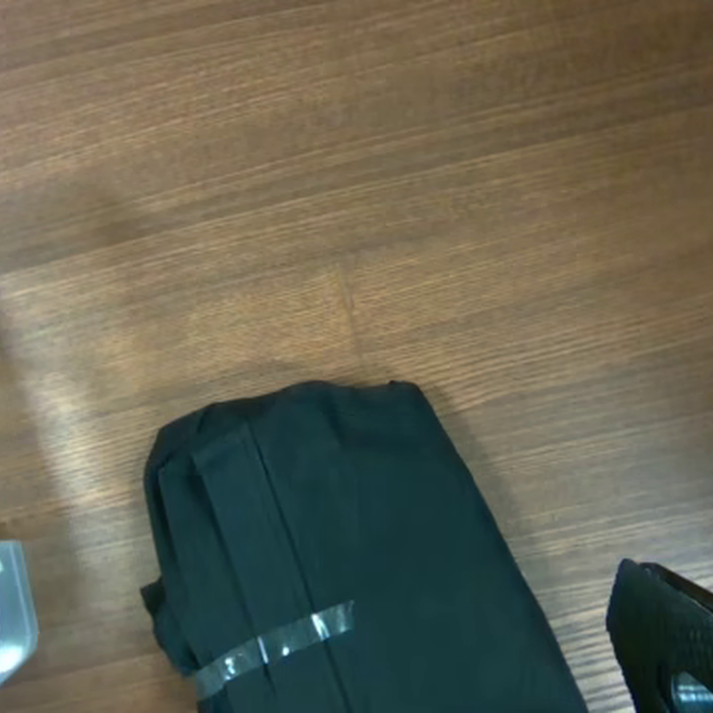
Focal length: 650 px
[request] How far past the fingertips, in the pointing direction, is the garment at column 315, row 506?
[reply] approximately 18.2 centimeters
